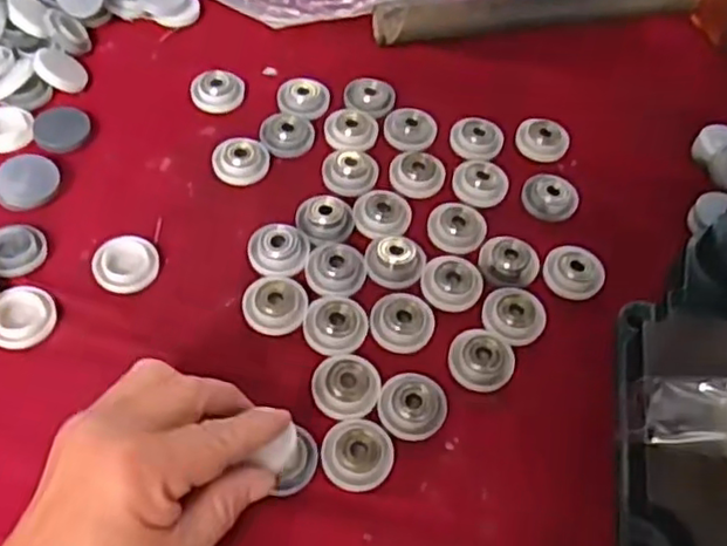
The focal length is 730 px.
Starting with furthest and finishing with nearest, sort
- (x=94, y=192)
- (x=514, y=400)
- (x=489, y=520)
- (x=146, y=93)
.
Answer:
(x=146, y=93) → (x=94, y=192) → (x=514, y=400) → (x=489, y=520)

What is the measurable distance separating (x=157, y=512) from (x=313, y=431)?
10.0 centimetres

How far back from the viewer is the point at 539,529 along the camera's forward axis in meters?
0.339

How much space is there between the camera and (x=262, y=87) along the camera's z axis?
19.60 inches

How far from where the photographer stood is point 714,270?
1.283ft

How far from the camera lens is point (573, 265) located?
0.418m

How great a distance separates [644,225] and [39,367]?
0.353 metres

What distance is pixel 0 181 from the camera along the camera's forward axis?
41.3 cm

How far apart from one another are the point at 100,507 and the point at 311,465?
4.30 inches

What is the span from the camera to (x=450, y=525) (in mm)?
338

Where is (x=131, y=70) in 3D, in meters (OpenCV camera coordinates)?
(-0.156, -0.136, 0.492)

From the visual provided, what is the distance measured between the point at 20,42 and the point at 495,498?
1.351 ft

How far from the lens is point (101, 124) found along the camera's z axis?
45.8 centimetres

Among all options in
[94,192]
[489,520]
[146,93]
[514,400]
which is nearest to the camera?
[489,520]

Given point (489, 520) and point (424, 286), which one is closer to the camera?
point (489, 520)

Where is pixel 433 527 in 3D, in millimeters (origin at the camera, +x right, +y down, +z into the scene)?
(32, 118, 338)

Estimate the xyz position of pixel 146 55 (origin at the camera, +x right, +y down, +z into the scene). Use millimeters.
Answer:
(-149, -149, 502)

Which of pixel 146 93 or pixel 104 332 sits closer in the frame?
pixel 104 332

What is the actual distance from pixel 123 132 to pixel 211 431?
0.791ft

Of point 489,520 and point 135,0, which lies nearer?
point 489,520

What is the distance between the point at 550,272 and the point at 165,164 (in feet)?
0.786

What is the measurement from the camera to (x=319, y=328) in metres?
0.383

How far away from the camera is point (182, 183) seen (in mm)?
441
